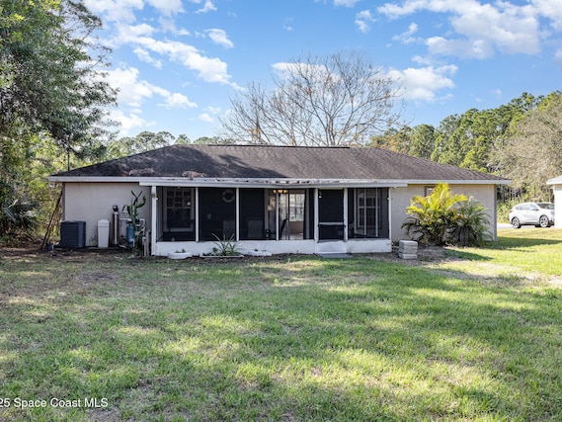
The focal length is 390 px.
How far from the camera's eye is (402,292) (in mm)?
6341

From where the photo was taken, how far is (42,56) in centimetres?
914

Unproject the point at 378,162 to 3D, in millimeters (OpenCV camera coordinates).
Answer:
(3821, -1887, 15288)

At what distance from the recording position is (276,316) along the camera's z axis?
494cm

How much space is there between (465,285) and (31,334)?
21.3 ft

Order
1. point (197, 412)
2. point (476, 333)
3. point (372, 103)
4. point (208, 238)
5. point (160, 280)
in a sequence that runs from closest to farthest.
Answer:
point (197, 412) → point (476, 333) → point (160, 280) → point (208, 238) → point (372, 103)

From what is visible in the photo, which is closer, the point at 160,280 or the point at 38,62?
the point at 160,280

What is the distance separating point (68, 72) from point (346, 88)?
19.3 meters

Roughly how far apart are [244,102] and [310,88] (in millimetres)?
4532

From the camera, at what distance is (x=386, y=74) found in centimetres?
2575

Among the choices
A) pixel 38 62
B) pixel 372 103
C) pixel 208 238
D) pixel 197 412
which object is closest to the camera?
pixel 197 412

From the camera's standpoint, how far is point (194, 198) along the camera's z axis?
460 inches

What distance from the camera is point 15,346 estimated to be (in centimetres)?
396

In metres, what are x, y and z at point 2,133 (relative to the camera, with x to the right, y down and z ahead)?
(-7.95, -2.20, 11.43)

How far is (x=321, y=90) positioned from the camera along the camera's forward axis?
26494 mm

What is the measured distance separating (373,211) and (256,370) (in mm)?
9347

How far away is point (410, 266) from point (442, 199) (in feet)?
13.8

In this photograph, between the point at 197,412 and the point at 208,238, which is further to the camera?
the point at 208,238

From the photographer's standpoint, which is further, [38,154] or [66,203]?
[38,154]

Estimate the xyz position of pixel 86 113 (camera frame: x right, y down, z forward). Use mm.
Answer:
(-7137, -3589, 14620)

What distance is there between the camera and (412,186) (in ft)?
45.8

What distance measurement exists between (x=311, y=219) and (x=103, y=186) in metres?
6.72

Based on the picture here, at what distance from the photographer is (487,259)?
9.95 m
